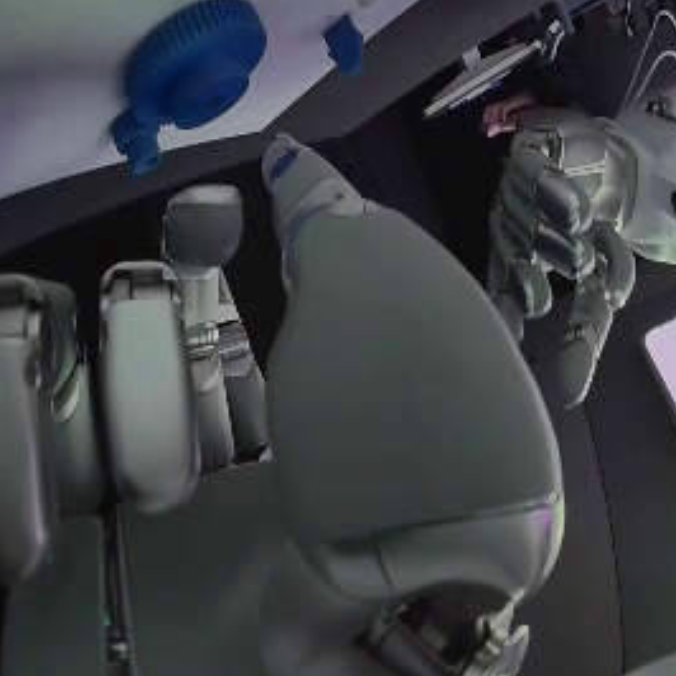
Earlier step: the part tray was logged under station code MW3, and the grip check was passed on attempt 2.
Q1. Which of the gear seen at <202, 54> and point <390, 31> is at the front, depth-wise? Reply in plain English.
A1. Pretty sure it's the gear seen at <202, 54>.

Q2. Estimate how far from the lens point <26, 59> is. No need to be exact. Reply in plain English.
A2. It's 5 centimetres away.

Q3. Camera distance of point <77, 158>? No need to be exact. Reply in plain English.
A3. Looks like 12 centimetres.

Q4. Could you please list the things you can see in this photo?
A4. I can see grey robotic hands, blue plastic parts including a toothed gear on a pale surface, and part of a person's hand in the background.

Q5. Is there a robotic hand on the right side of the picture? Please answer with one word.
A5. Yes

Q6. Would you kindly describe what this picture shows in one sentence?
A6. The picture is a close-up wrist-camera view of a grey robot hand near a pale surface with blue plastic parts, with another robotic hand to the right.

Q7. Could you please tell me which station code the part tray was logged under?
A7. The part tray was logged under station code MW3.

